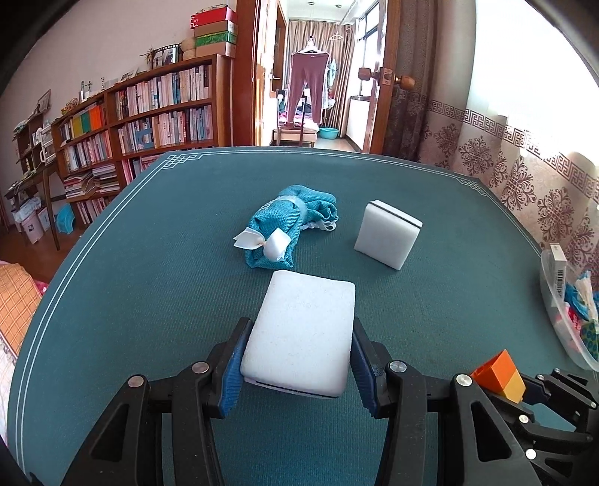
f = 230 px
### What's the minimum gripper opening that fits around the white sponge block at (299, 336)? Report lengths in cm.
around 4.5 cm

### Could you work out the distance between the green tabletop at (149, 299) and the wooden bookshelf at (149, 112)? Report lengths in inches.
around 56.0 in

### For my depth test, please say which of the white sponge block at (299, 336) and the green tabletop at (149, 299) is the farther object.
the green tabletop

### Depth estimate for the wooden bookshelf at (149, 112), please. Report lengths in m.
around 0.923 m

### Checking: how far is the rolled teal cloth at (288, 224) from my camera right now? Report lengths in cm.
around 18.1 cm

